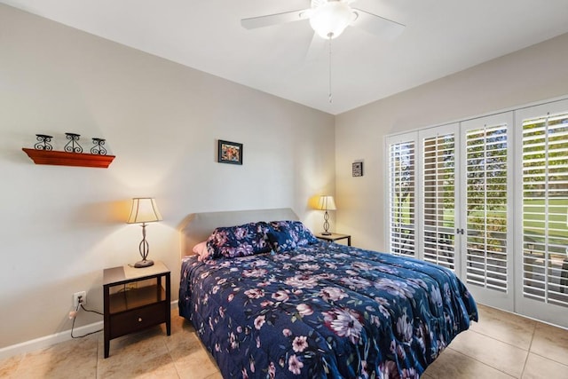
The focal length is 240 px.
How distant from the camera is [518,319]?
249cm

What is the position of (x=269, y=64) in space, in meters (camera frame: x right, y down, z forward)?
(-0.17, -1.45, 2.79)

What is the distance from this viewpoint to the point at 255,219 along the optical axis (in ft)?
10.8

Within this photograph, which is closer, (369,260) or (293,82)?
(369,260)

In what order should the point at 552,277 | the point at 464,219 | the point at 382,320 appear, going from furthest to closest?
the point at 464,219 > the point at 552,277 > the point at 382,320

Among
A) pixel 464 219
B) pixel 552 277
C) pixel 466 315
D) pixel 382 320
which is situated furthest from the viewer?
pixel 464 219

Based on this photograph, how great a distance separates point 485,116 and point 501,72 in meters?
0.48

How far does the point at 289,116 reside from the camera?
3840mm

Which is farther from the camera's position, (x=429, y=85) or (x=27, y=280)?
(x=429, y=85)

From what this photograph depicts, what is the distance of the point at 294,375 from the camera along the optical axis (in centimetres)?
106

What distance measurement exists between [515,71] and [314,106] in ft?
8.13

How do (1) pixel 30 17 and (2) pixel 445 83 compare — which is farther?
(2) pixel 445 83

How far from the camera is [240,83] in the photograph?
10.8 ft

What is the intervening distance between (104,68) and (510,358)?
14.4 feet

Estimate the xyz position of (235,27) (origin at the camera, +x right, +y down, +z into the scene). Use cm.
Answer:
(-44, -148, 219)

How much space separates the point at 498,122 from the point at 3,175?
4747mm

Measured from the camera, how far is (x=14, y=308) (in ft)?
6.46

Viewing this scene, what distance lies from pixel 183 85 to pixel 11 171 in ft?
5.66

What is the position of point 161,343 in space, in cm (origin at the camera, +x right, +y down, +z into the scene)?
(-108, 135, 212)

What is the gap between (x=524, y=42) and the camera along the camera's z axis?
243 cm

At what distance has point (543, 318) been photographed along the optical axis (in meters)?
2.41

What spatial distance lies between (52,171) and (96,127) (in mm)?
534

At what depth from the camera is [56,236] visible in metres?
2.13
